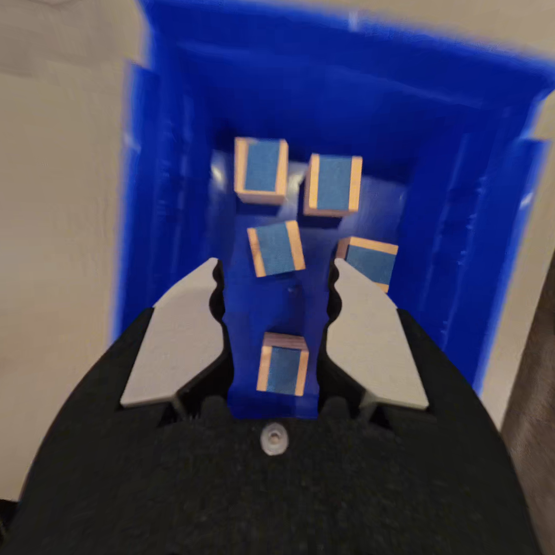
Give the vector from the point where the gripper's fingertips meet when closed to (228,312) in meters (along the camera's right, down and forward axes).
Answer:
(-0.048, 0.044, 0.086)

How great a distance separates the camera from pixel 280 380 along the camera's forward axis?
19.5 centimetres

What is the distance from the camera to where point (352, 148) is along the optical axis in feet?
0.67

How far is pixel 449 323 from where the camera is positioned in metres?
0.15

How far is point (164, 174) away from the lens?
14.3 cm

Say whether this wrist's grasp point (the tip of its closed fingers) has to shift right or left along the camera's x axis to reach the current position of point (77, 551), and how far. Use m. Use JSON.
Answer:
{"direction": "left", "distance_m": 0.030}

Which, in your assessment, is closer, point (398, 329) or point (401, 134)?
point (398, 329)

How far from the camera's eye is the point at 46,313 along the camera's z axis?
0.750 ft

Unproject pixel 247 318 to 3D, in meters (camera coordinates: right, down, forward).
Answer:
(-0.030, 0.041, 0.230)

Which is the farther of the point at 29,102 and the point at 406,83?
the point at 29,102

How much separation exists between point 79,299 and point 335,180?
26.2cm

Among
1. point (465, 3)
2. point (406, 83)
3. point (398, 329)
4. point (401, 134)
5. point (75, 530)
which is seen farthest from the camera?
point (465, 3)

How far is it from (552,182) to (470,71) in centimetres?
18.9

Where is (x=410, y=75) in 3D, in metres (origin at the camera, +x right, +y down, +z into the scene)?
(0.074, -0.111, 0.129)

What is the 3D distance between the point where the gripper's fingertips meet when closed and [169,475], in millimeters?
112

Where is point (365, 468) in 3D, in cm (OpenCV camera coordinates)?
(1.7, 3.7, 4.5)

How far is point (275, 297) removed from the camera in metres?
0.23

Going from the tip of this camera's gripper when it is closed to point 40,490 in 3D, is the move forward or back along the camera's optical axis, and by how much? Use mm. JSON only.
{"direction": "back", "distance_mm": 99}

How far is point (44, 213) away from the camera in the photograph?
0.717 feet

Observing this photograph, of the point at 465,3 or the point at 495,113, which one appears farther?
the point at 465,3

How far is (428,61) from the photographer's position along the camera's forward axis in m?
0.12

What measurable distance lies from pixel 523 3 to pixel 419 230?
0.22 meters

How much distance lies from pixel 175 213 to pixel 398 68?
157 mm

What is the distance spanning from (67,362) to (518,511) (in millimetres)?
322

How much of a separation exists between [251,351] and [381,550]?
0.669ft

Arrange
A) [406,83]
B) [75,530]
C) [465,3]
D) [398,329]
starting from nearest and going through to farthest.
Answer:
[75,530] < [398,329] < [406,83] < [465,3]

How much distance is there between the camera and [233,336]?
23.2 cm
